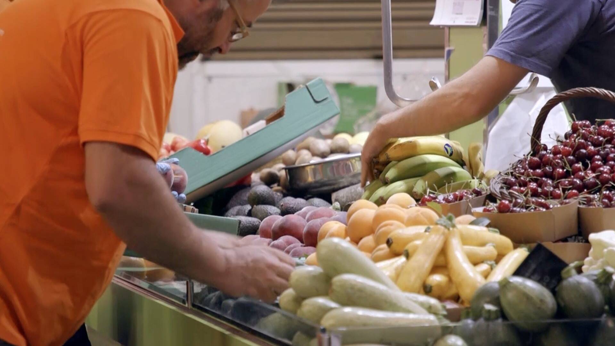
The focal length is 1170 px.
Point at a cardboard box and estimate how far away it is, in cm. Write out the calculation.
Position in the image: (535, 223)
Edge pixels: (475, 216), (578, 223)
Size in the image = √((578 − 475)² + (223 − 216)²) = 103 px
Physical size ≈ 18.3 cm
Depth = focal length × physical size / size in the image = 1170 × 18.3 / 103 = 207.9 cm
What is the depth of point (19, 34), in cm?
188.9
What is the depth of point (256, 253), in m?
1.96
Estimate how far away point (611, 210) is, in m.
2.07
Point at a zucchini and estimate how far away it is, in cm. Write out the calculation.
Position in the image: (387, 327)
Edge pixels: (320, 322), (441, 332)
Size in the image = √((441 − 320)² + (332 − 322)²) = 121 px
Physical size ≈ 17.3 cm
Depth = focal length × physical size / size in the image = 1170 × 17.3 / 121 = 167.3 cm
